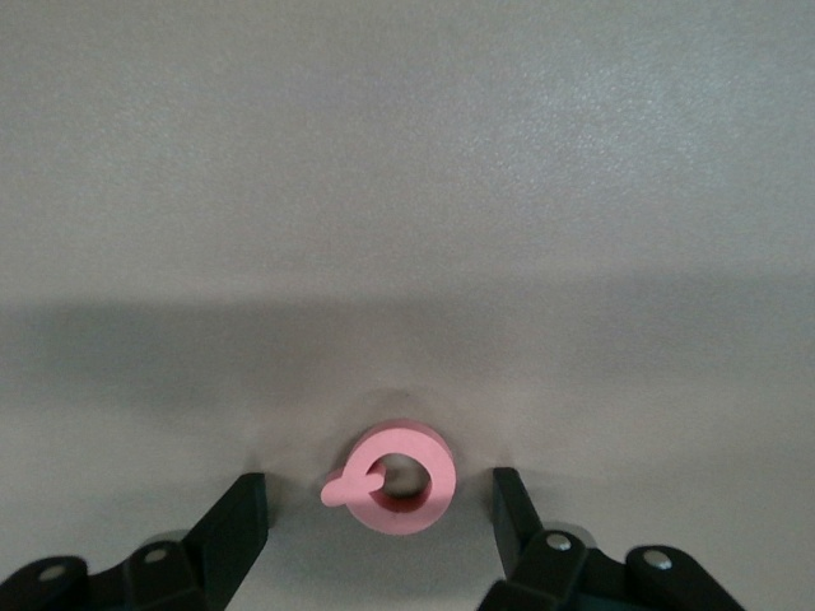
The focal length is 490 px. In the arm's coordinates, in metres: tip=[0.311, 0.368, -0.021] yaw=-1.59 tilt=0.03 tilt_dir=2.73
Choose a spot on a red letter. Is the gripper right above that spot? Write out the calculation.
Red letter: pixel (397, 481)
Spot straight below the gripper: (377, 486)
Gap right in the image ~ 0.007 m
Gap up in the image ~ 0.009 m
Image right, in the arm's axes = (cos(yaw), sin(yaw)) = (cos(-1.59), sin(-1.59)) = (-0.019, -1.000)
Image up, in the arm's axes = (-sin(yaw), cos(yaw)) = (1.000, -0.019)
Move = gap right * image right + gap up * image up = 0.007 * (-0.019, -1.000) + 0.009 * (1.000, -0.019) = (0.009, -0.007) m
Target = tip + move = (0.311, 0.368) + (0.009, -0.007) = (0.320, 0.361) m
Length of the move = sqrt(0.009**2 + (-0.007)**2) = 0.011 m
Lined up (within 0.02 m)? 0.011 < 0.02, so yes
